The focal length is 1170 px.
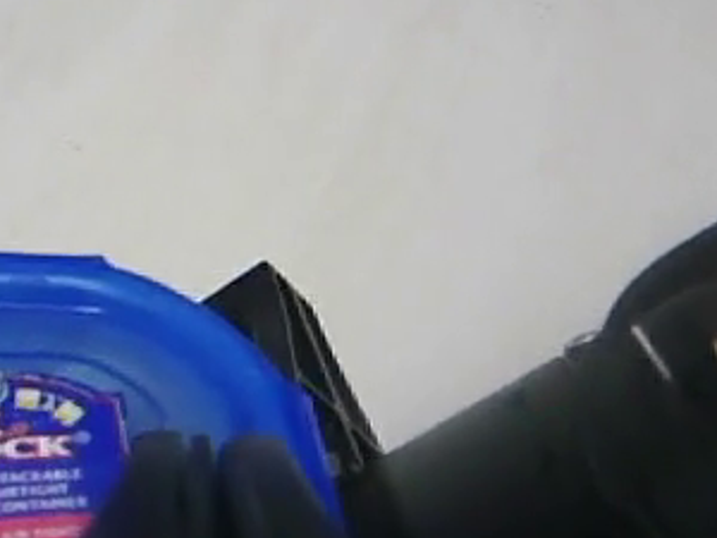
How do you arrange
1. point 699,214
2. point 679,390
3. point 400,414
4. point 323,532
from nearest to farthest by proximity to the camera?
point 323,532 < point 679,390 < point 400,414 < point 699,214

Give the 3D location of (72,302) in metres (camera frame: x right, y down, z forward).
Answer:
(-0.040, 0.005, 0.162)

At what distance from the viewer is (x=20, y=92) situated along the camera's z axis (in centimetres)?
39.9

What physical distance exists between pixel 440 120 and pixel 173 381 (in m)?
0.316

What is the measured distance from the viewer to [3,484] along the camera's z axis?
0.464ft

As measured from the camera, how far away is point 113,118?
40.5cm

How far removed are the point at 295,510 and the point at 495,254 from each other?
0.327 metres

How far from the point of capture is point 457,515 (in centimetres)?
15.6

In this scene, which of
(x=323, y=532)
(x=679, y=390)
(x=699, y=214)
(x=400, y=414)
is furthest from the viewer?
(x=699, y=214)

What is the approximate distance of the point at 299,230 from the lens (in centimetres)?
39.8

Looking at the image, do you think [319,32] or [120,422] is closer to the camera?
[120,422]

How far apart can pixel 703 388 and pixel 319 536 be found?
6.8 cm

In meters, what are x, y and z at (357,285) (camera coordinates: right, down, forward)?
(0.000, 0.006, 0.390)

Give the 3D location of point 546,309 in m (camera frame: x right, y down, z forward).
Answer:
(0.063, 0.014, 0.412)

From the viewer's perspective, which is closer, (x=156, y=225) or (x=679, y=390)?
(x=679, y=390)

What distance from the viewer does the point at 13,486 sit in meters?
0.142

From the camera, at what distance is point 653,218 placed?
0.462 m

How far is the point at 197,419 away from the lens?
15.5 cm

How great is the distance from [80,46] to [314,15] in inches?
4.07

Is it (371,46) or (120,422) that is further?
(371,46)

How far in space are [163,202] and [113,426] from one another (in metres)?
0.242

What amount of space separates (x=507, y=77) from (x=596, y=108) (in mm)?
38

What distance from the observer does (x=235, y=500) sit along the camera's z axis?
100mm
